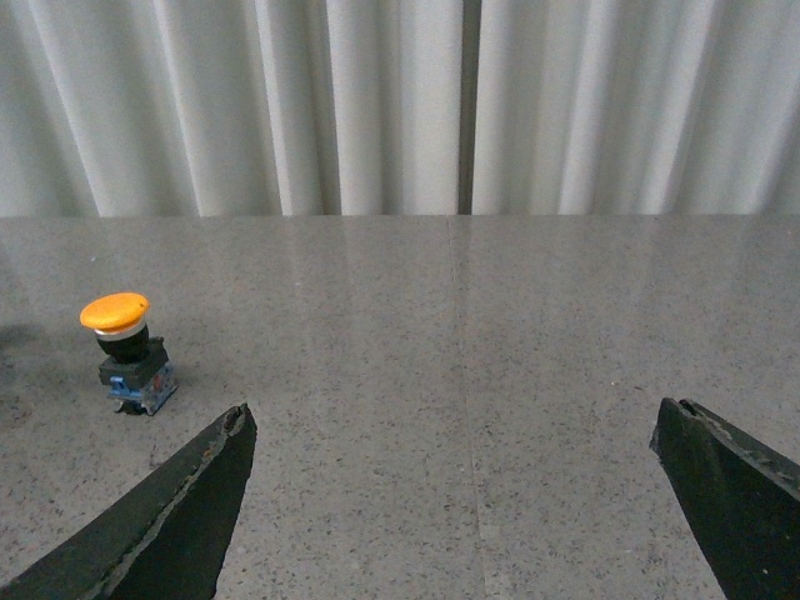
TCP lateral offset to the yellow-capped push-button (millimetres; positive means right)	-183
